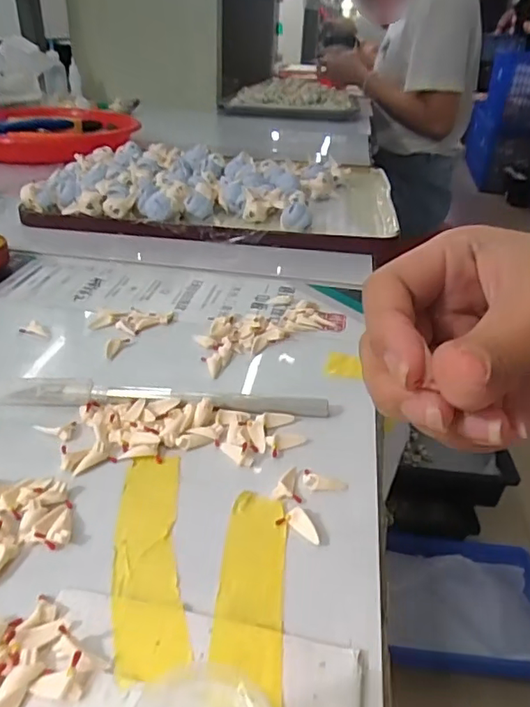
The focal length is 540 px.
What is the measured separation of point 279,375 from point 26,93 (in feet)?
2.301

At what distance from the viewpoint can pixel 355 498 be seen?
0.204m

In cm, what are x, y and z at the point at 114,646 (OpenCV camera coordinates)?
(-4.1, 8.0, 14.8)

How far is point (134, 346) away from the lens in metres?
0.287

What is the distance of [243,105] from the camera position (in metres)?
0.974

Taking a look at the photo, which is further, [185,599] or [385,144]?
[385,144]

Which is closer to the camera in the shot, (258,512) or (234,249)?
(258,512)

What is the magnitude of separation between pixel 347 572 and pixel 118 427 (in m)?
0.107

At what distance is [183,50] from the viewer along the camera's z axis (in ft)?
3.385

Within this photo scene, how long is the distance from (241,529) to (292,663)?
4.9 centimetres

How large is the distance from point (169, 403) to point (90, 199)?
0.790ft

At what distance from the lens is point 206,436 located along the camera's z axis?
22.4cm

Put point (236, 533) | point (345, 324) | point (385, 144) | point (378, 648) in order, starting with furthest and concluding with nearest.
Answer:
point (385, 144) > point (345, 324) > point (236, 533) > point (378, 648)

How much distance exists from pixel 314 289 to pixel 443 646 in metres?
0.781

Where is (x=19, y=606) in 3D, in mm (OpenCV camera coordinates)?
(-72, 74, 160)

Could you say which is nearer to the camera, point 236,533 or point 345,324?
point 236,533

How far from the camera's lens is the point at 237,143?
3.435 ft

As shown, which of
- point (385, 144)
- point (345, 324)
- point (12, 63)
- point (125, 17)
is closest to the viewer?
point (345, 324)

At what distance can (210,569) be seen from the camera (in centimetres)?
17.4

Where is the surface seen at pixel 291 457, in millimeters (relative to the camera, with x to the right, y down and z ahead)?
(11, 42, 220)

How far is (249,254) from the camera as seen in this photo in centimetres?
41.4

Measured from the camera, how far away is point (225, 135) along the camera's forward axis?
1.024 metres

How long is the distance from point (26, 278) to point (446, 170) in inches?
47.10
